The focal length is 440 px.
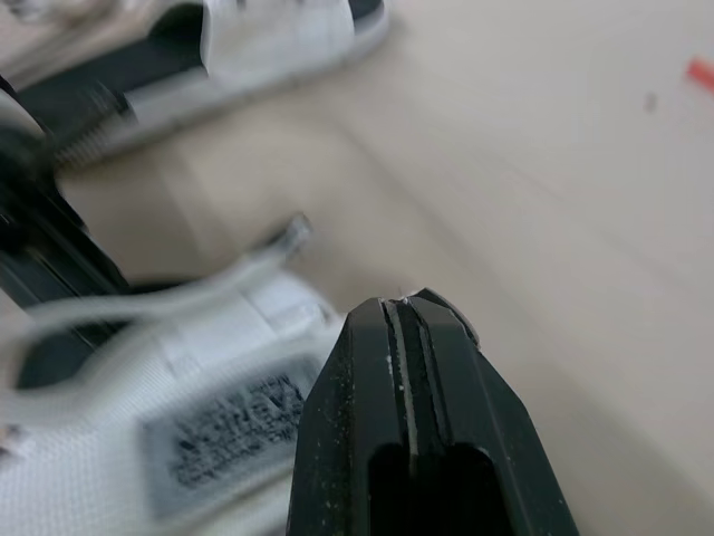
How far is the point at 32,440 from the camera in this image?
92 mm

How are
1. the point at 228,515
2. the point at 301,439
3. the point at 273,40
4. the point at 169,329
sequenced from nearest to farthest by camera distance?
the point at 301,439 < the point at 228,515 < the point at 169,329 < the point at 273,40

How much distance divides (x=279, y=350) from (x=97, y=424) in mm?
41

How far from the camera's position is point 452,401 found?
6.1 cm

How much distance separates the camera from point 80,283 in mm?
148

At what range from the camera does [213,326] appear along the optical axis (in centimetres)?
11.0

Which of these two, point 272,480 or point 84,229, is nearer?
point 272,480

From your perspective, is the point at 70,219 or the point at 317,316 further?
the point at 70,219

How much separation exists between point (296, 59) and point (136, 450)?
24.8 cm

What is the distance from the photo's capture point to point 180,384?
0.315 ft

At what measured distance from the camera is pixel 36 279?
144 mm

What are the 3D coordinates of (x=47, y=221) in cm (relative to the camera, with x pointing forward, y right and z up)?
(15.4, -11.1, 1.8)

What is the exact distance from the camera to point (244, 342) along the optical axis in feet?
0.339

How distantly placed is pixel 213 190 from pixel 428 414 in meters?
0.205

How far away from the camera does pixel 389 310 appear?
80 millimetres

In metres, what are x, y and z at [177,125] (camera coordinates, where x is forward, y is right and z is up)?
(0.256, -0.107, 0.086)

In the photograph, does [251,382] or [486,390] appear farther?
[251,382]

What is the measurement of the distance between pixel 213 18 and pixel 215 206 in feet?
0.344

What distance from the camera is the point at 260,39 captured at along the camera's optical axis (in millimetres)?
254

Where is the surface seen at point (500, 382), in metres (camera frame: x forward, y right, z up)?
(0.069, 0.022, -0.017)

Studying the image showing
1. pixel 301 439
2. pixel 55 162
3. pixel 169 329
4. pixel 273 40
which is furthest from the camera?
pixel 273 40
